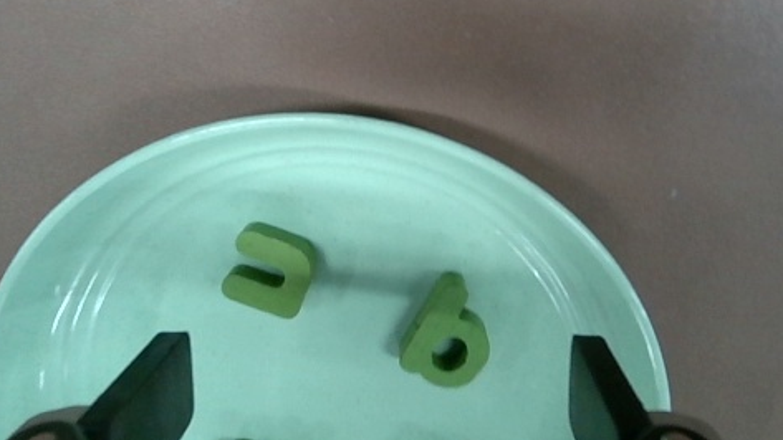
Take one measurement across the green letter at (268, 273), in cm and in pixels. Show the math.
True size: about 2.5 cm
Endpoints: (257, 309), (283, 230)
Size in pixels = sqrt((283 - 257)^2 + (309 - 230)^2) = 83 px
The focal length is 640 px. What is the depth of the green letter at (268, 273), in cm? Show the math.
Distance from the camera = focal length * true size / size in pixels = 640 * 2.5 / 83 = 19.3 cm
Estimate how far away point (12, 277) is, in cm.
17.1
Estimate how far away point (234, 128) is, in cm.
16.0
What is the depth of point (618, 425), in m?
0.12
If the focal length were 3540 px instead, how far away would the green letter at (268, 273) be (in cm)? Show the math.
Distance from the camera = focal length * true size / size in pixels = 3540 * 2.5 / 83 = 106.6 cm
